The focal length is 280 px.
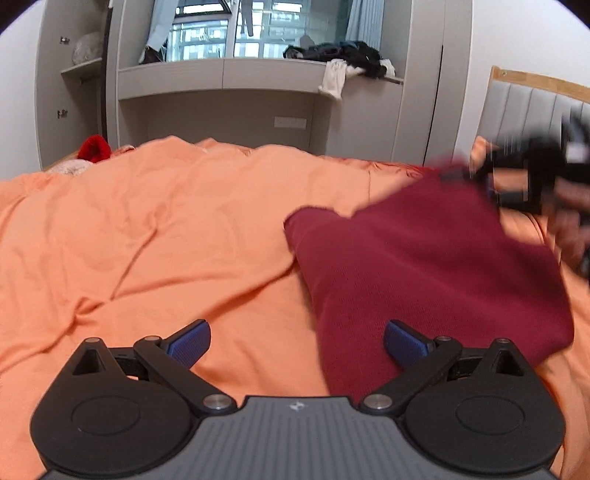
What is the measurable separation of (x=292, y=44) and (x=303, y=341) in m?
2.618

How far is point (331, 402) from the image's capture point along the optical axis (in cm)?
6.1

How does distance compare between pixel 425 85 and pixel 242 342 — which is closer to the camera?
pixel 242 342

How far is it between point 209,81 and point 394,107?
1.166m

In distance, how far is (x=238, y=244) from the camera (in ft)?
1.024

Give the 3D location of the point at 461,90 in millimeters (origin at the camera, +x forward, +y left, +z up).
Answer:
(1454, -1183, 1198)

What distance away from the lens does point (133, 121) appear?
1493 mm

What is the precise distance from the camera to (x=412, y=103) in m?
1.517

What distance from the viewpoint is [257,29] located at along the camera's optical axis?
5.845 ft

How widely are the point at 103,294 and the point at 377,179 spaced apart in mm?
512

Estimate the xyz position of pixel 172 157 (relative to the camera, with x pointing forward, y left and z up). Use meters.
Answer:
(0.524, 0.273, 0.214)

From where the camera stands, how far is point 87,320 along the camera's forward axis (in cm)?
19.4

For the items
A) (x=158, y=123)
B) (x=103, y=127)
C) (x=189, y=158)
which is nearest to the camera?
(x=189, y=158)

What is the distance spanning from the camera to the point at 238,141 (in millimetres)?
2023

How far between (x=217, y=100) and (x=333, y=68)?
0.965 metres

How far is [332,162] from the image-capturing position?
593 millimetres

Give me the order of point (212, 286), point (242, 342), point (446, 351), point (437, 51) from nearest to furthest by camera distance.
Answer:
point (446, 351)
point (242, 342)
point (212, 286)
point (437, 51)

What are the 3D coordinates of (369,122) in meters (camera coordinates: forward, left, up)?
(1.575, -0.461, 0.863)

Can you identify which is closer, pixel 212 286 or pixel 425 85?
pixel 212 286

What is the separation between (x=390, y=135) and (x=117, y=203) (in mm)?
1719

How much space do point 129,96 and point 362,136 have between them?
1516 millimetres

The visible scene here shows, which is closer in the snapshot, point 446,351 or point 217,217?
point 446,351

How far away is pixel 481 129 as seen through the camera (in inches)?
44.98
